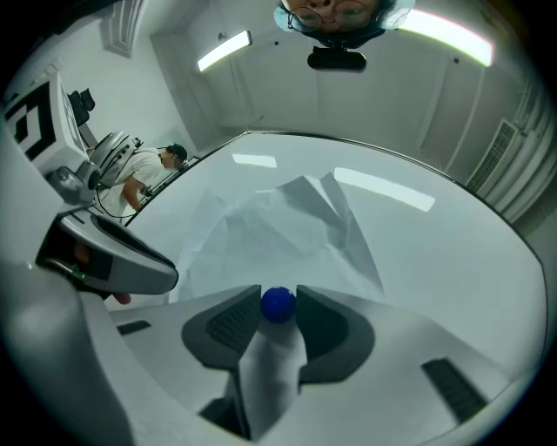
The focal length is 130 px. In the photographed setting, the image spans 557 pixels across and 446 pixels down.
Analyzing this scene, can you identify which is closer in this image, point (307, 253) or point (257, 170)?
point (307, 253)

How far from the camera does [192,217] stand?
191 mm

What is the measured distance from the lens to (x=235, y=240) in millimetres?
136

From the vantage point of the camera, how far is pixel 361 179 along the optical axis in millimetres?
178

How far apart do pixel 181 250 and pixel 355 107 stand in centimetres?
214.3

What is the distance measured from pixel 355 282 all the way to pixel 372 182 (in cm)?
15.5

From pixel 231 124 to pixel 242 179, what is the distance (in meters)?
3.538

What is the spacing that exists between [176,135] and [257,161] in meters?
3.659

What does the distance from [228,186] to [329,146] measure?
0.231 metres

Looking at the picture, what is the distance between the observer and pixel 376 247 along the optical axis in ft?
0.375

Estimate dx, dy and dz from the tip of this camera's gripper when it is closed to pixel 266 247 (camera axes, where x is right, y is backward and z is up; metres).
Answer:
(-0.004, -0.021, 0.027)

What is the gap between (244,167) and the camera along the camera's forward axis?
0.258 metres

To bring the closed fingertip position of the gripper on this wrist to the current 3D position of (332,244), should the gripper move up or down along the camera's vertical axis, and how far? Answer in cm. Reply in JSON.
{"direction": "up", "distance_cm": 3.1}

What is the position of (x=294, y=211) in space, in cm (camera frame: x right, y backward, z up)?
(1.8, -14.4, 1.1)

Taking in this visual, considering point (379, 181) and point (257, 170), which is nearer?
point (379, 181)

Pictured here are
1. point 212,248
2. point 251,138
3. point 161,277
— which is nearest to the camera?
point 161,277

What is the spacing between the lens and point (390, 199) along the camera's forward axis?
0.484 ft

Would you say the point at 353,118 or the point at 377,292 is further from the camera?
the point at 353,118

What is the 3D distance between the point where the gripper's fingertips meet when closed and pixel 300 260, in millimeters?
33

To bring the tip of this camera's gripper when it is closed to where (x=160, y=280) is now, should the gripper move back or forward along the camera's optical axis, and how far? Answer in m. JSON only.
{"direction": "back", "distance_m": 0.024}

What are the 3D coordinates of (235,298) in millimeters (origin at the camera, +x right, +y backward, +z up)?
(-29, -79, -52)

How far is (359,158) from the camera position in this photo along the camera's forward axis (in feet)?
0.712

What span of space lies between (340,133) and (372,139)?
472 millimetres

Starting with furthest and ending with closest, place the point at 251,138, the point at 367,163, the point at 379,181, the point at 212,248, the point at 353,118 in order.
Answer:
the point at 353,118 → the point at 251,138 → the point at 367,163 → the point at 379,181 → the point at 212,248

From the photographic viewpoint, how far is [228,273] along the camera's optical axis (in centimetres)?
11.7

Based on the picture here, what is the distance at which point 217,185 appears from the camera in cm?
23.4

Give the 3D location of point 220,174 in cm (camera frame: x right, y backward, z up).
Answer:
(-12.3, -25.9, 9.9)
